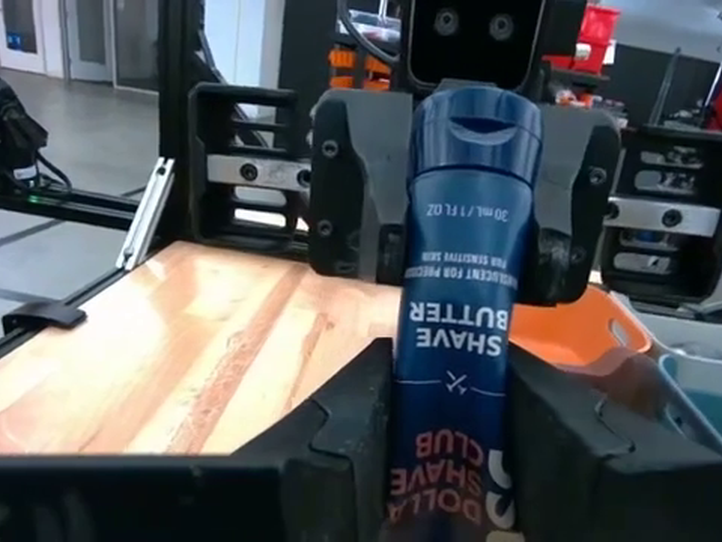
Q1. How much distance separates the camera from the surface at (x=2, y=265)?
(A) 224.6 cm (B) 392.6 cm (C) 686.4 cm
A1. A

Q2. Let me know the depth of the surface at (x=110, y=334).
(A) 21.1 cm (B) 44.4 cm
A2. B

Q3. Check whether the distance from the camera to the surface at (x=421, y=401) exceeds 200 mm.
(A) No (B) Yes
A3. A

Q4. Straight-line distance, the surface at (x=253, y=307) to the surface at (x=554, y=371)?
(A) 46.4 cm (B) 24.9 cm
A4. A

